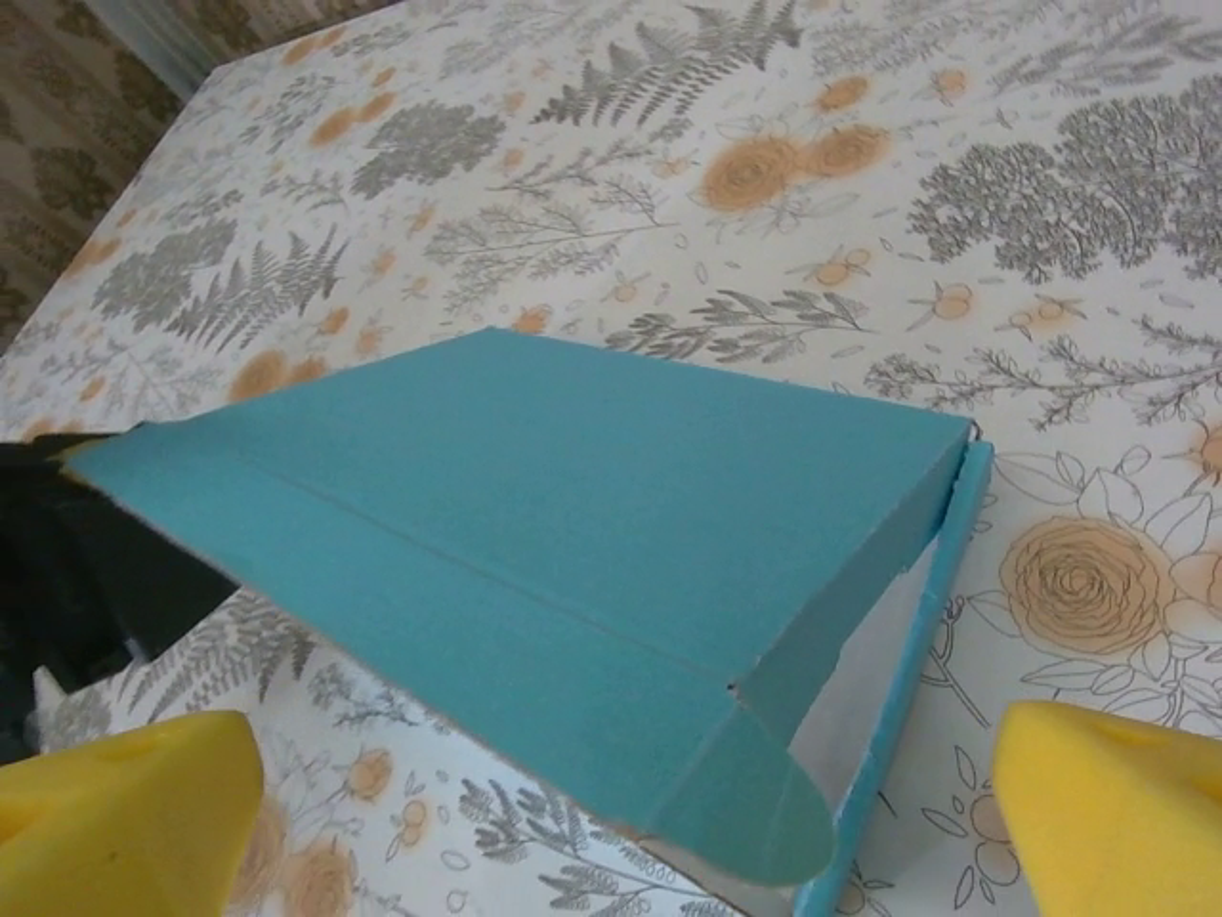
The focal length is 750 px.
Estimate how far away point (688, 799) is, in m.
0.096
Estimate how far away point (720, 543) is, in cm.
14.7
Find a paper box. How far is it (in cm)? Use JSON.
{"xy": [663, 577], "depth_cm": 13.7}
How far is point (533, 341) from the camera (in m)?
0.280
